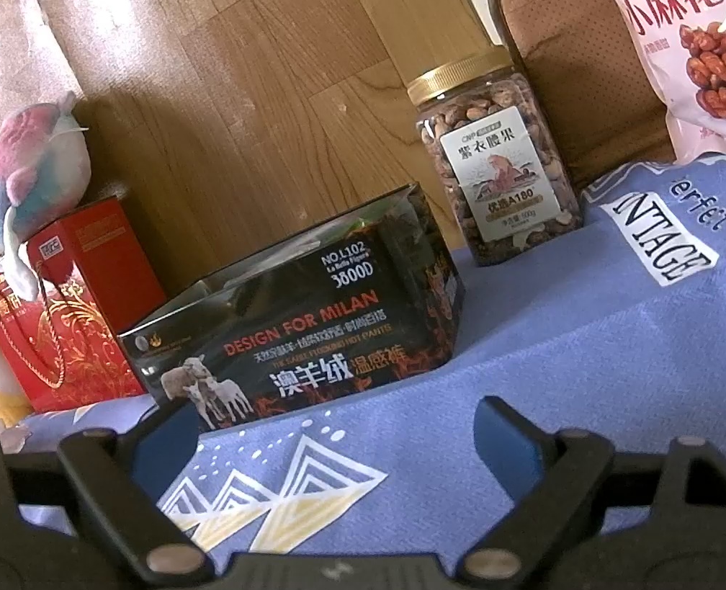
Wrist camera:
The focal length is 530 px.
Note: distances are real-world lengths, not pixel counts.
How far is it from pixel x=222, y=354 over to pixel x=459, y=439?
About 16.1 cm.
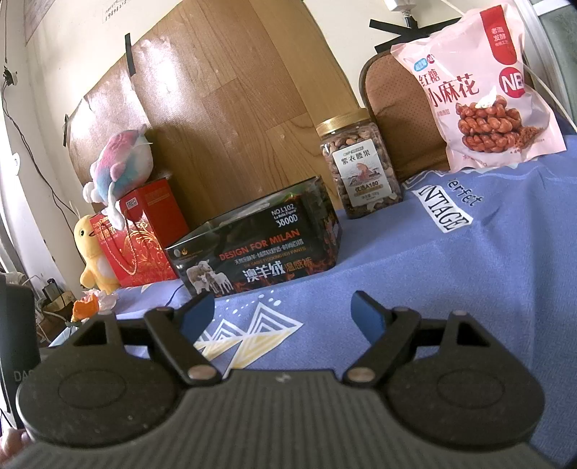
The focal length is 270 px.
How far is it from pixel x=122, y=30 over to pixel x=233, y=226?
About 62.3 cm.
